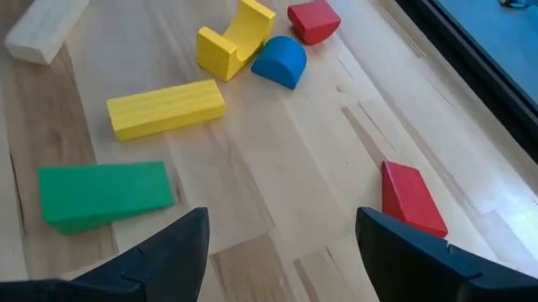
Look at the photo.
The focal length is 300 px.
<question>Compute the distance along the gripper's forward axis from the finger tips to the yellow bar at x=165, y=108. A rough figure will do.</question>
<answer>Something like 10 centimetres.</answer>
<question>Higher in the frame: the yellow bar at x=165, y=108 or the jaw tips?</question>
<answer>In the frame, the yellow bar at x=165, y=108 appears higher than the jaw tips.</answer>
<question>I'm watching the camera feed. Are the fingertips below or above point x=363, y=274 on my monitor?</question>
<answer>In the camera image, the fingertips are above point x=363, y=274.</answer>
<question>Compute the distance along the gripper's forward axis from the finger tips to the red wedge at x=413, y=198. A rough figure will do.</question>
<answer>Something like 8 centimetres.</answer>
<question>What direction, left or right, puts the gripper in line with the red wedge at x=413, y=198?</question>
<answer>My answer: right.</answer>
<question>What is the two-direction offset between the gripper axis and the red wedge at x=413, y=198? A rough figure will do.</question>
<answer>Shift 9 centimetres right and 3 centimetres down.</answer>
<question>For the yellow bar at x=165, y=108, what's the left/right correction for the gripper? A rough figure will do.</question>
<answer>It comes to 7 centimetres left.</answer>
